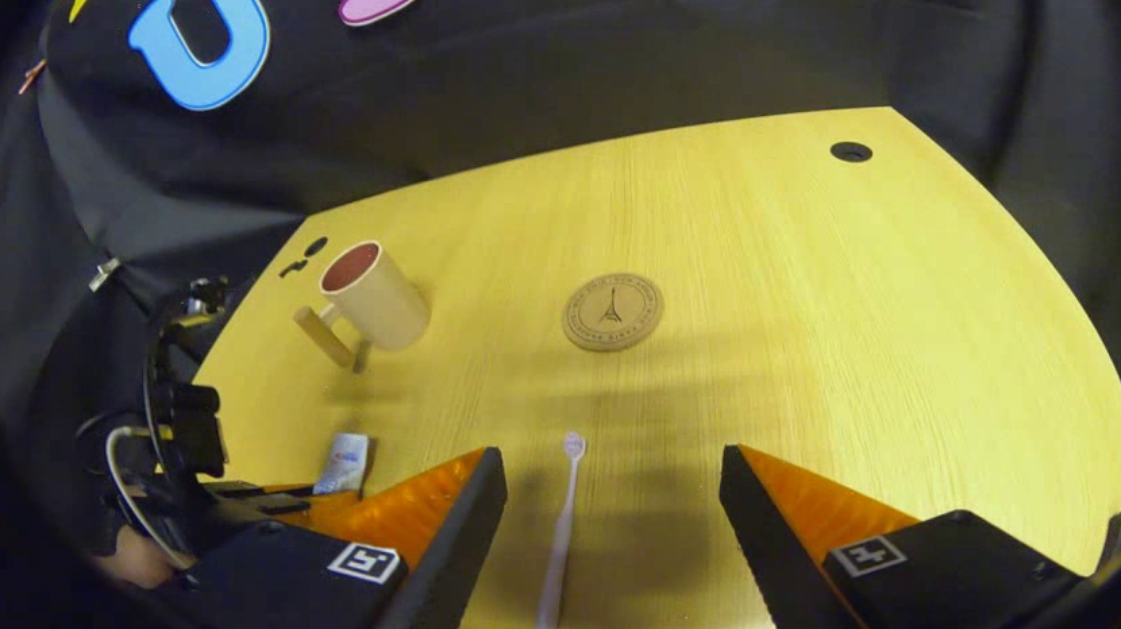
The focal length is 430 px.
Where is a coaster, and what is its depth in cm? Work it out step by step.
Position in the image: (611, 315)
Edges: (565, 311), (661, 311)
Span in pixels = 661 − 565 = 96 px
True span ≈ 8.8 cm
Distance from the camera = focal length × true span ÷ span in pixels = 430 × 8.8 ÷ 96 = 39.4 cm
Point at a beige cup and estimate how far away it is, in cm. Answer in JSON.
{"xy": [365, 285], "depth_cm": 35.4}
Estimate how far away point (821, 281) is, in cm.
34.4
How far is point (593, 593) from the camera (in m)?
0.200
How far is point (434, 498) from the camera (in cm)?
10.8
